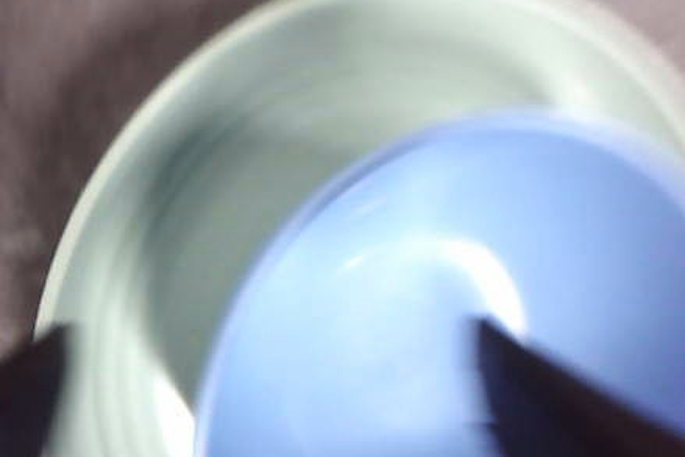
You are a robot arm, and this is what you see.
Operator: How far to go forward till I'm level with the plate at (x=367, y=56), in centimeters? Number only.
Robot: 7.5
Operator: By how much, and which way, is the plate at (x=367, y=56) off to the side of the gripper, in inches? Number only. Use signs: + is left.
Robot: -0.9
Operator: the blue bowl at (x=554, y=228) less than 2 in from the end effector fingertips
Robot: no
